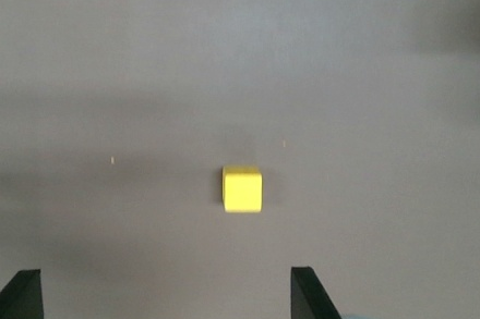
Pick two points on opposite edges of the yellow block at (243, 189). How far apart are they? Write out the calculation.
Real span ≈ 5.1 cm
Edges: (223, 189), (261, 189)
Span in pixels = 261 - 223 = 38 px
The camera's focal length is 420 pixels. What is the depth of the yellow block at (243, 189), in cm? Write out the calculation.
Distance = focal length * real span / span in pixels = 420 * 5.1 / 38 = 56.4 cm
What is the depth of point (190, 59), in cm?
58.9
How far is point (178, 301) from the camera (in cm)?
64.5
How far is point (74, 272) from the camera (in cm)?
64.0
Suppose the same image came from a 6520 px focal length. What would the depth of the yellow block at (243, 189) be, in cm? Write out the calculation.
Distance = focal length * real span / span in pixels = 6520 * 5.1 / 38 = 875.1 cm
